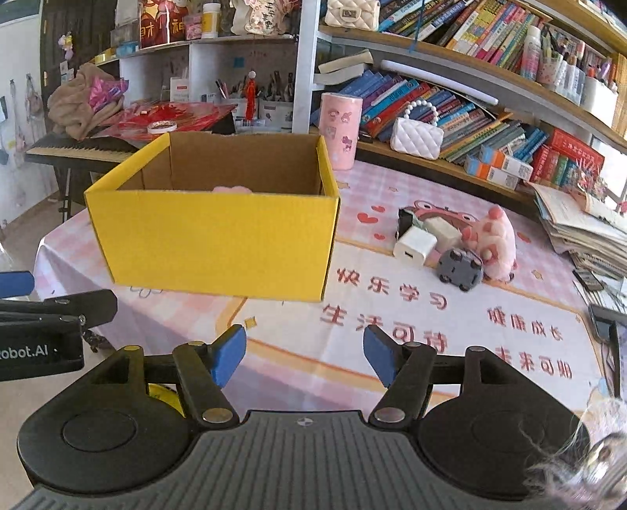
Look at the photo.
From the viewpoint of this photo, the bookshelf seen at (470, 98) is 576 millimeters away.
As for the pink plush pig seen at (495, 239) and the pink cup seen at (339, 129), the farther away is the pink cup.
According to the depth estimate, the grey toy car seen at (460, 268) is 334 millimeters from the camera.
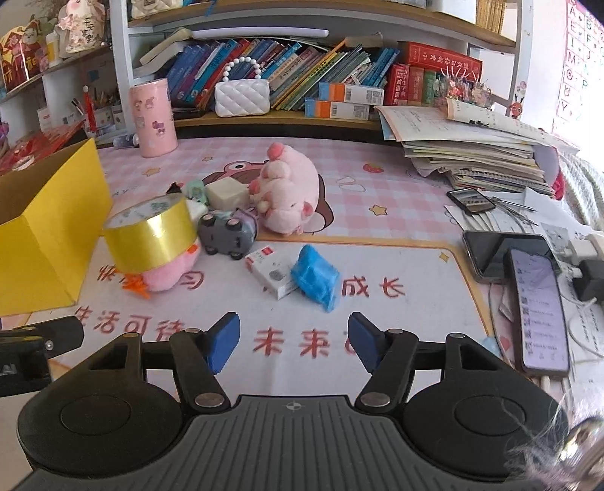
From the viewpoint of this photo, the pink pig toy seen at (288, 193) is 296 millimeters away.
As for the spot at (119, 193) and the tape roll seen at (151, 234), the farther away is the spot at (119, 193).
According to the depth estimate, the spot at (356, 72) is 565 millimeters from the camera.
